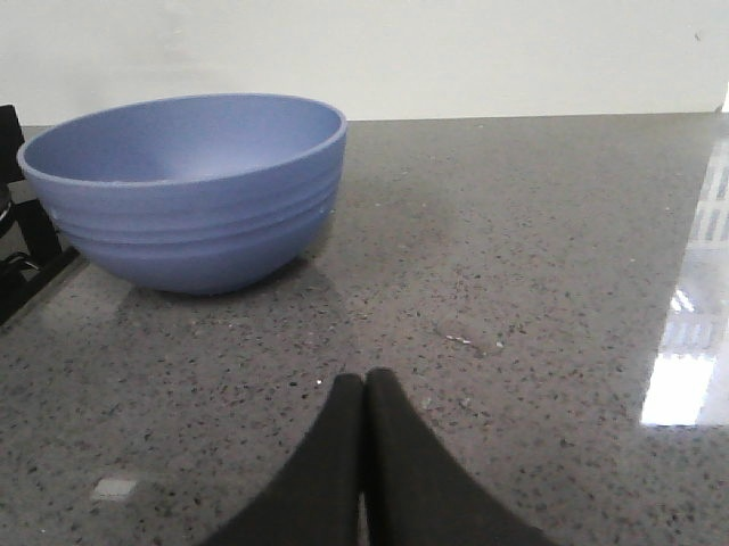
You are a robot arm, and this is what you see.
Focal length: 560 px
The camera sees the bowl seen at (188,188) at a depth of 20.9 cm.
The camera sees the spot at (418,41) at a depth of 52.2 cm.
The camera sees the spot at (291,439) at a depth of 19.4 cm.
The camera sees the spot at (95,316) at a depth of 26.6 cm.
